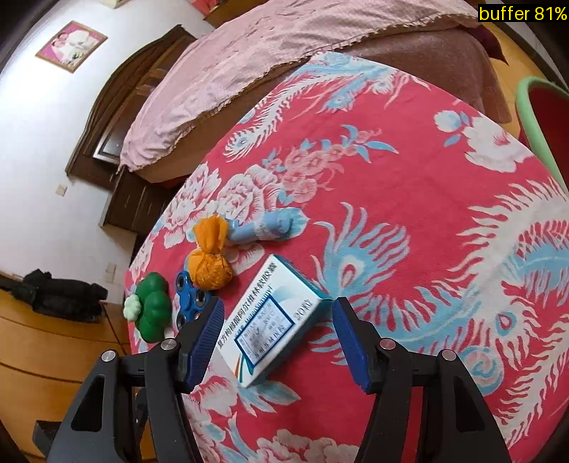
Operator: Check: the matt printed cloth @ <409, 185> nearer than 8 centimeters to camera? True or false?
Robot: False.
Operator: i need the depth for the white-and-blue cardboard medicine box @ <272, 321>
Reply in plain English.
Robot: Close to 13.6 centimeters.
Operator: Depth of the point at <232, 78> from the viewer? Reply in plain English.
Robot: Approximately 55.7 centimeters.
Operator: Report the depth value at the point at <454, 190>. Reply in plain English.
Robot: Maybe 10.2 centimeters.
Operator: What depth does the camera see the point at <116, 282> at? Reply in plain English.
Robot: Looks like 148.1 centimeters.
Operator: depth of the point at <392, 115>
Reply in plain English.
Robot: It's about 14.0 centimeters away.
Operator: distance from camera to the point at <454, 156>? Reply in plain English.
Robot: 10.5 centimeters, roughly.
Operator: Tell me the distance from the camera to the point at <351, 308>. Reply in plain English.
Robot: Roughly 10.1 centimeters from the viewpoint.
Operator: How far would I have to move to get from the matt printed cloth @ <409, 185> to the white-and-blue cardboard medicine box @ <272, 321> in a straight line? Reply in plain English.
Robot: About 12.6 centimeters.
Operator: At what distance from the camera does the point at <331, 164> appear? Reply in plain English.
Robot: Its depth is about 16.3 centimeters.
